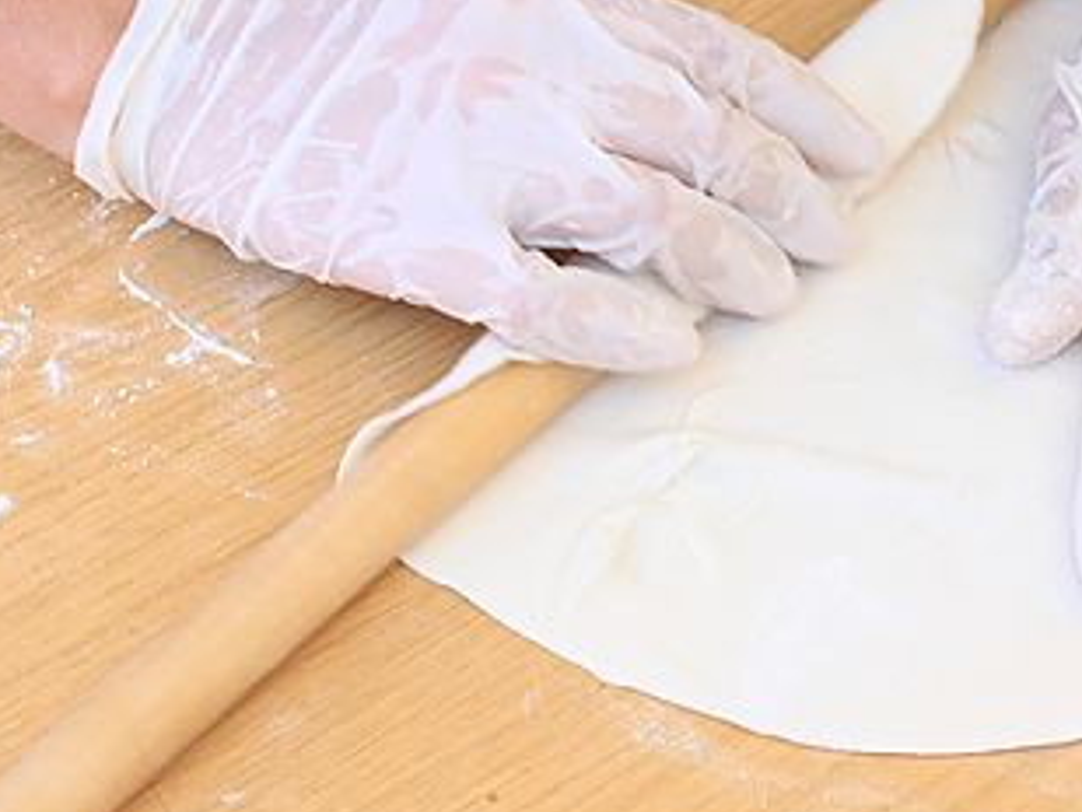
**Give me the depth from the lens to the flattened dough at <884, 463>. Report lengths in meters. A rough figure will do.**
Around 0.98 m.

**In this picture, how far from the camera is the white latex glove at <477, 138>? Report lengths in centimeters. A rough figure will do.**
Around 98 cm.

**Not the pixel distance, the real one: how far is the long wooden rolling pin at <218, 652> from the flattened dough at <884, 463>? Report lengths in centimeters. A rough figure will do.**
The distance is about 17 cm.

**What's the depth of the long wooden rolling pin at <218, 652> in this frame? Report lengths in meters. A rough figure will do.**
That's 0.90 m.

